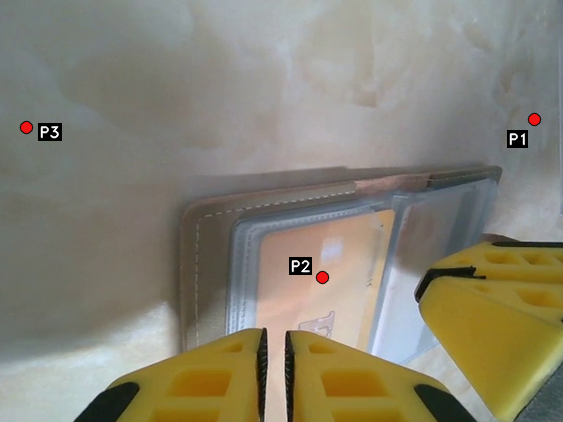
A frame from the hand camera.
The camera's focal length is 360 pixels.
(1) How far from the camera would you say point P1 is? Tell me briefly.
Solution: 187 mm.
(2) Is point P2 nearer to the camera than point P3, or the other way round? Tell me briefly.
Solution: Going with point P3.
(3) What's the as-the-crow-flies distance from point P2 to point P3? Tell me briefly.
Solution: Just about 92 mm.
